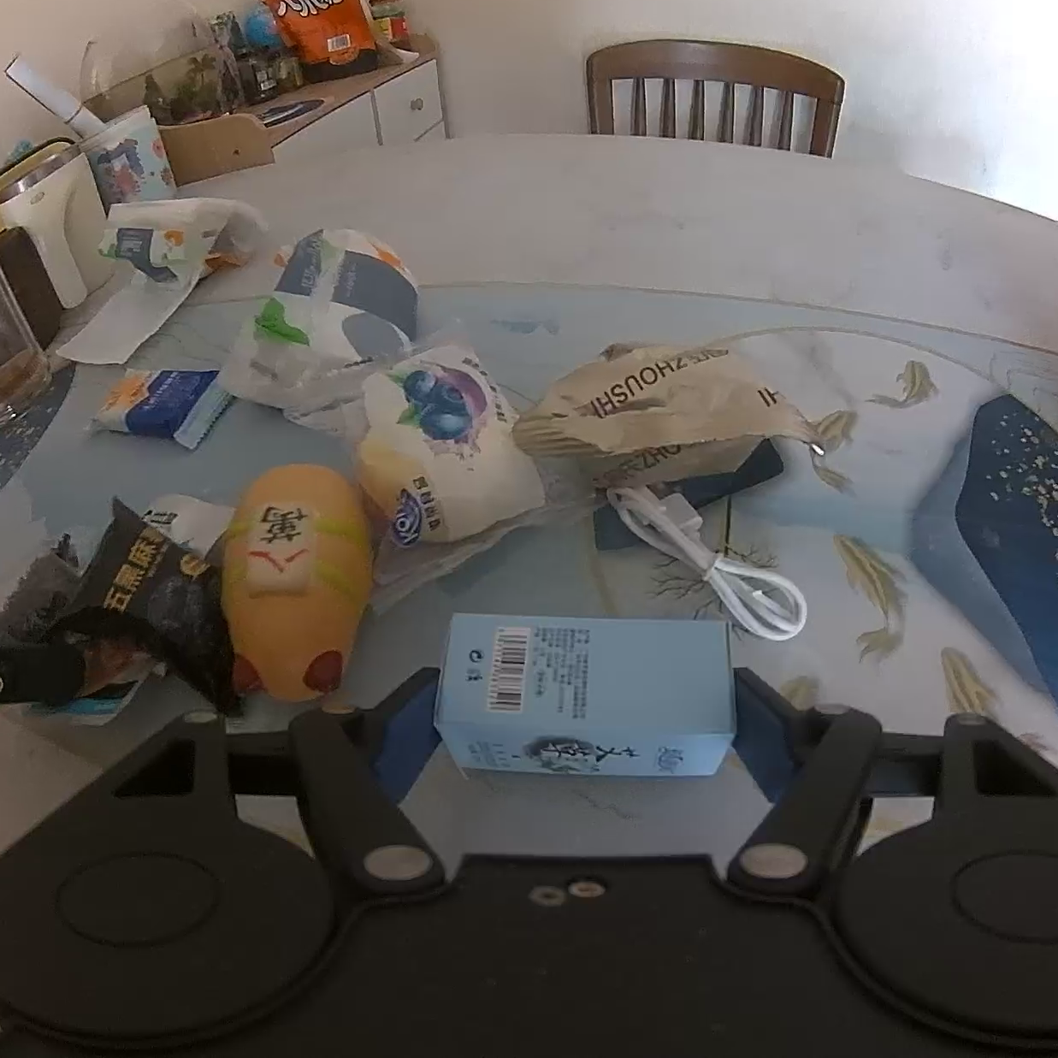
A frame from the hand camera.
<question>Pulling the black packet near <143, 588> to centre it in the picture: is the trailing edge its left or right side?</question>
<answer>Left.</answer>
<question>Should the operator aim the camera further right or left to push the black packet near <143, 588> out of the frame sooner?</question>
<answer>Right.</answer>
